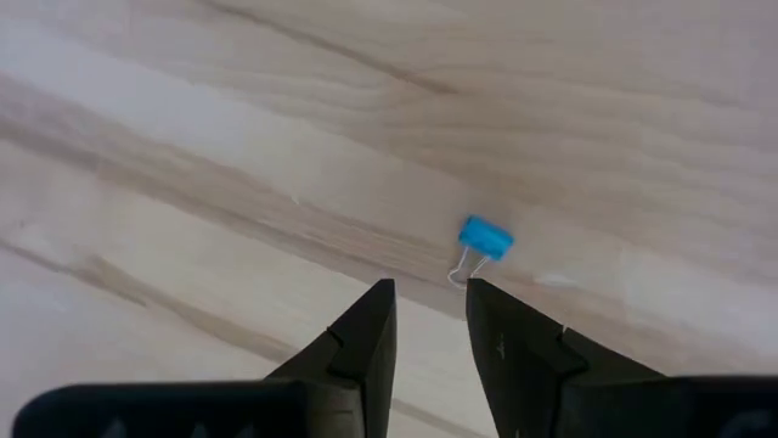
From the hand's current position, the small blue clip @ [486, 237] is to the right.
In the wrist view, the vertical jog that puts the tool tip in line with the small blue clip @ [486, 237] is 1.1 cm up.
